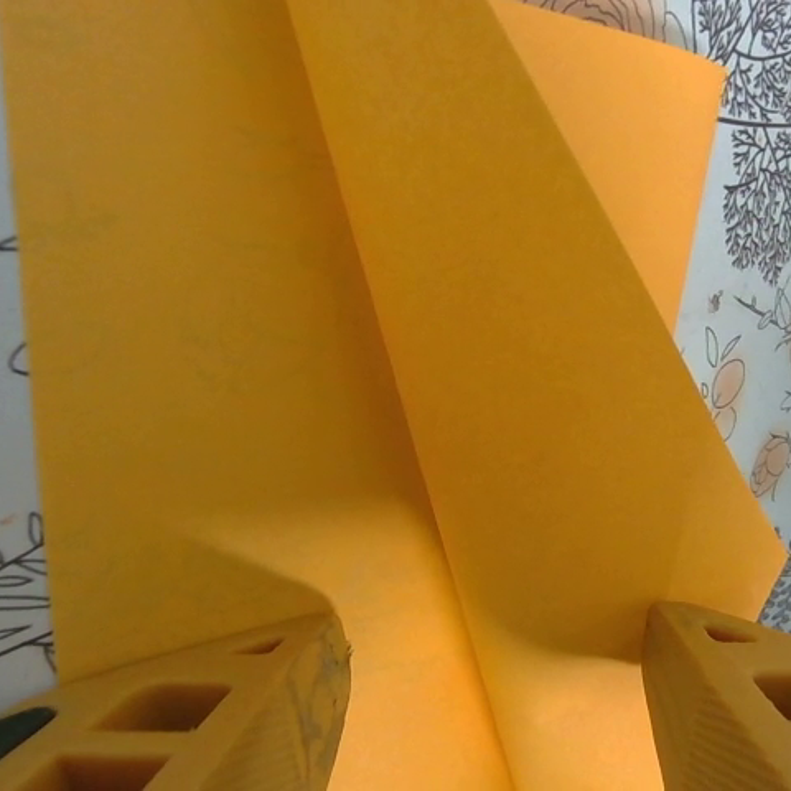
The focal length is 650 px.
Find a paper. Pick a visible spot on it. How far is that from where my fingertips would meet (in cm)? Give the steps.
Where the fingertips would meet: pixel (487, 637), depth ≈ 9.3 cm
Paper: pixel (234, 485), depth ≈ 7.7 cm
Ahead = object depth − fingertip depth = 7.7 − 9.3 = -1.6 cm
Right of the fingertips ≈ -3.0 cm
Down from the fingertips ≈ -2.4 cm
Straight-line distance = √(ahead² + right² + down²) = √((-1.6)² + (-3.0)² + (-2.4)²) = 4.2 cm
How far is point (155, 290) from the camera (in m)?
0.066
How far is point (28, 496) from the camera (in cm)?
6.3
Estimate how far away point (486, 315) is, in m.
0.081
